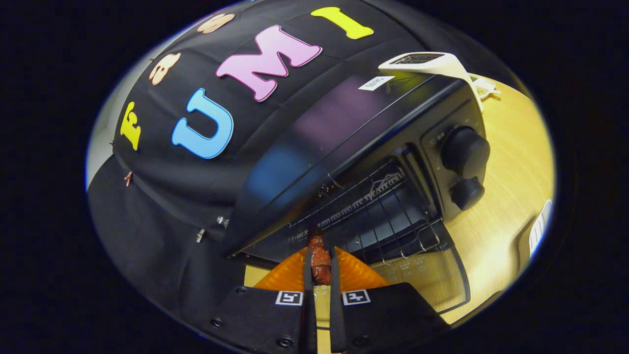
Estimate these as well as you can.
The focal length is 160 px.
* **pixel (259,123) z-depth (cm):** 54.4
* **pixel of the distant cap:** no distant cap in this image
* **the sausage camera distance (cm):** 11.7
* **toaster oven position in the image:** (383,147)
